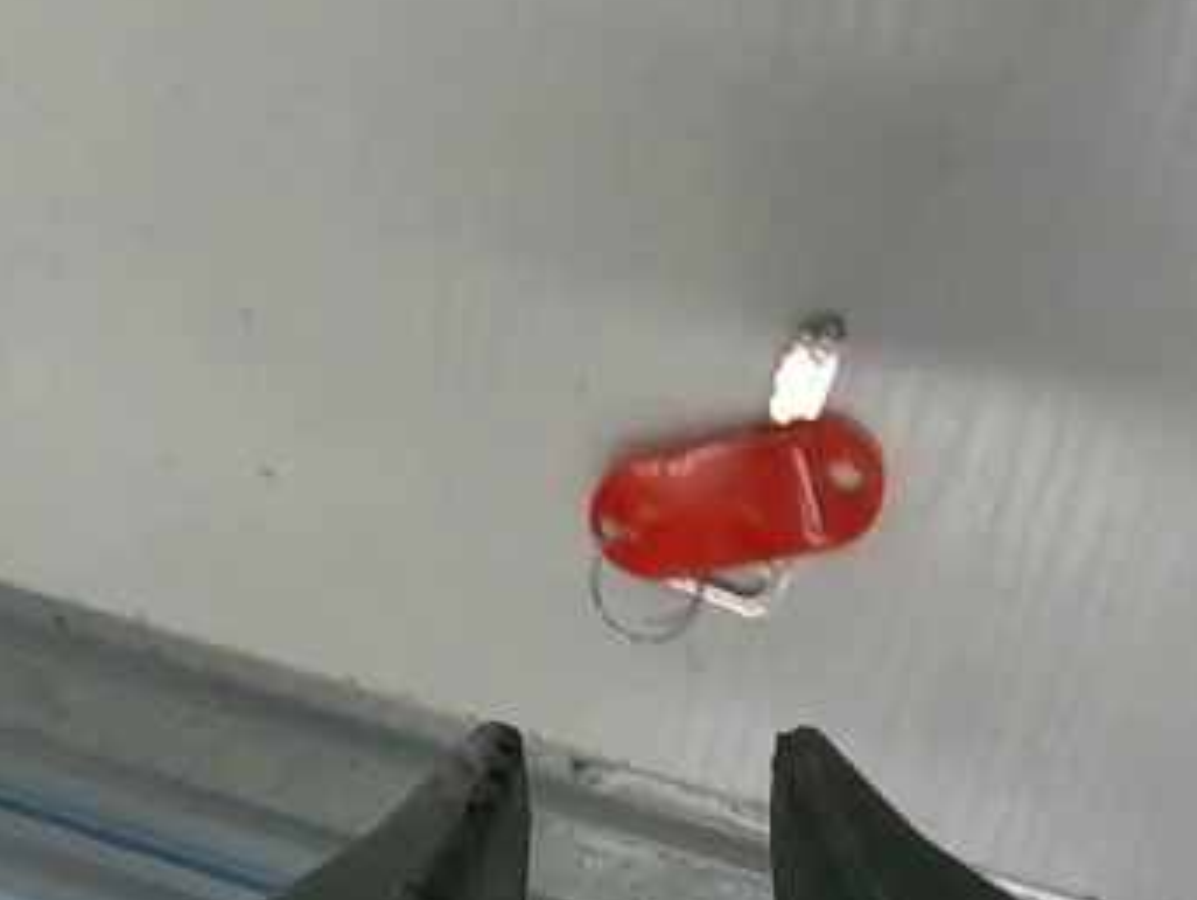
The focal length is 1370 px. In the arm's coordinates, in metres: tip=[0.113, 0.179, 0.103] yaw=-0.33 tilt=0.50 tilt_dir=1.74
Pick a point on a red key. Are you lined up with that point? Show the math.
Red key: pixel (740, 499)
Going straight down, the gripper lands at: (779, 500)
Error right in the image ≈ -0.006 m
Error up in the image ≈ 0.000 m
Image right, in the arm's axes = (cos(yaw), sin(yaw)) = (cos(-0.33), sin(-0.33)) = (0.946, -0.324)
Image up, in the arm's axes = (-sin(yaw), cos(yaw)) = (0.324, 0.946)
Move = error right * image right + error up * image up = -0.006 * (0.946, -0.324) + 0.000 * (0.324, 0.946) = (-0.006, 0.002) m
Goal = tip + move = (0.113, 0.179) + (-0.006, 0.002) = (0.107, 0.181) m
Distance to move = sqrt((-0.006)^2 + 0.002^2) = 0.006 m
Lined up (within 0.02 m)? 0.006 < 0.02, so yes
